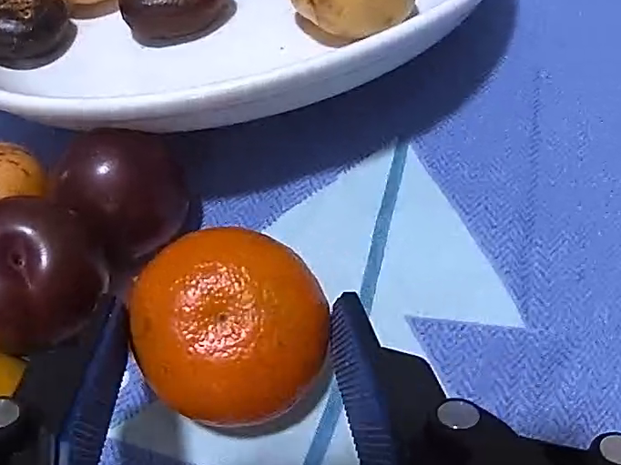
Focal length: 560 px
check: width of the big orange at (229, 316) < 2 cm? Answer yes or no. No
